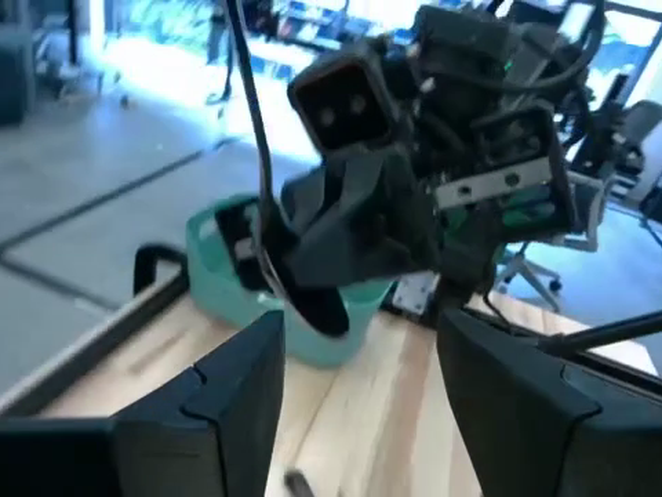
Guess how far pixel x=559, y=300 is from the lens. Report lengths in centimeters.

251.7cm

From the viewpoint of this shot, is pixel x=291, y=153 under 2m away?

nope

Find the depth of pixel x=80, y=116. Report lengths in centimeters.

339.2cm

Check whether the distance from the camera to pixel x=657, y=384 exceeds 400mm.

yep

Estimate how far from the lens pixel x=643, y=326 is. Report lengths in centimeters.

58.8cm

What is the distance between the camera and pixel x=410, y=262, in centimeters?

20.1cm

